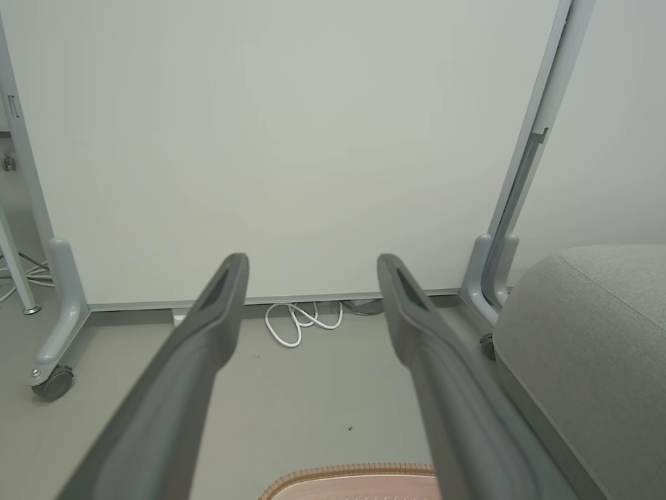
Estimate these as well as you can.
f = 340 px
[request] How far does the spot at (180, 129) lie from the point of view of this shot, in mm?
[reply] I'd estimate 599 mm.
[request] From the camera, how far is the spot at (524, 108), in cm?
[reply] Depth: 70.5 cm.
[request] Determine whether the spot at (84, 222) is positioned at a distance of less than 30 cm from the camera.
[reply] No.
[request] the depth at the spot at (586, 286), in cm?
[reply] I'd say 50.8 cm.
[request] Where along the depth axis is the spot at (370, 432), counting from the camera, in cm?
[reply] Close to 62.2 cm.
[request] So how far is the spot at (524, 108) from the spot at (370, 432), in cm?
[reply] Best guess: 71.9 cm.
